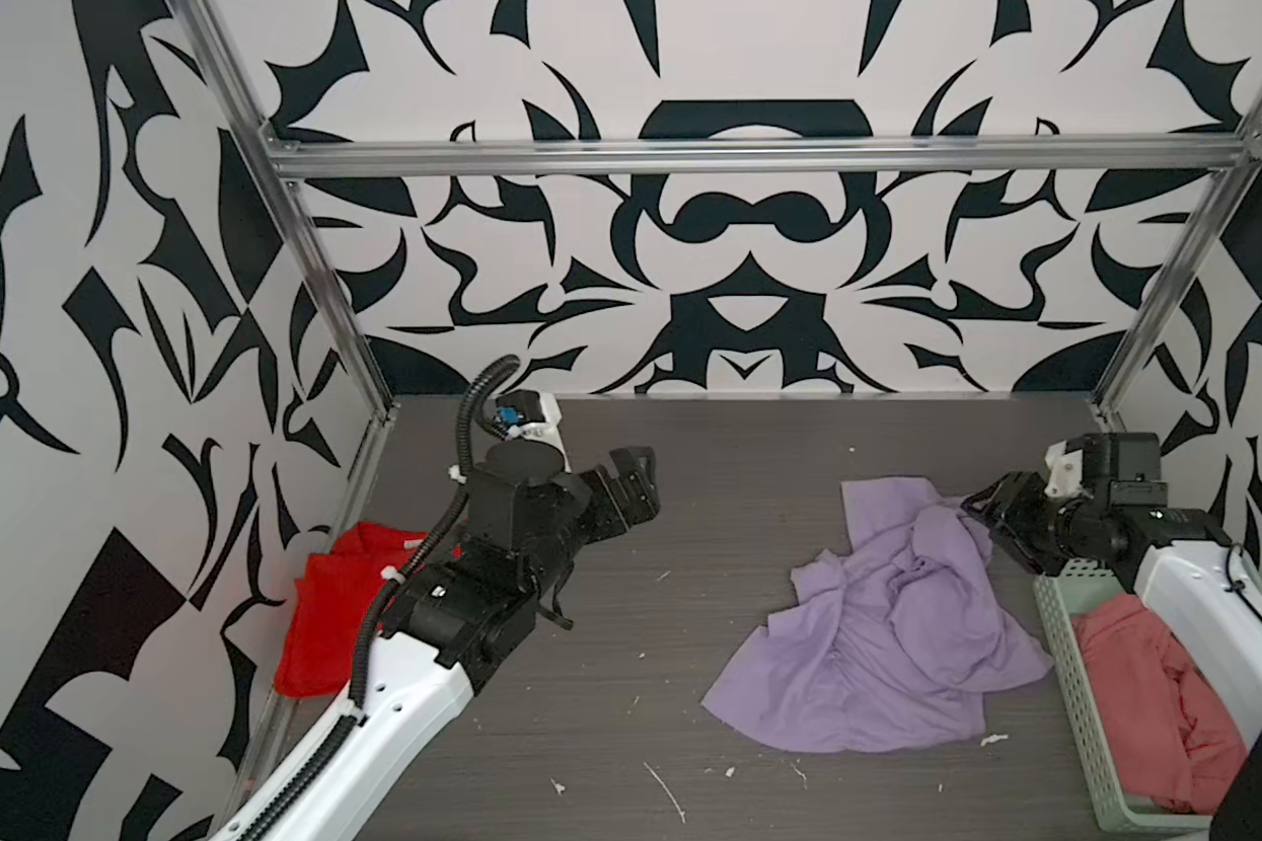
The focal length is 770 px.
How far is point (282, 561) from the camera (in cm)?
99.9
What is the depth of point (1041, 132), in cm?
95.3
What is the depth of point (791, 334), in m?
1.186
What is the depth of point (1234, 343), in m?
0.993
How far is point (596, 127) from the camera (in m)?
0.945
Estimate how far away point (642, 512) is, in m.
0.673
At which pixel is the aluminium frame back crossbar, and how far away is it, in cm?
(294, 162), 95.3 cm
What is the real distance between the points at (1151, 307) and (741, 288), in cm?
60.2
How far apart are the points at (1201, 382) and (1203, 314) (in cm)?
9.5
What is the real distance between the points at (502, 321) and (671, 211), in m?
0.311
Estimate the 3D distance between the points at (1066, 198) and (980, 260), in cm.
13.3
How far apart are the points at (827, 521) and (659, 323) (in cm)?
39.1
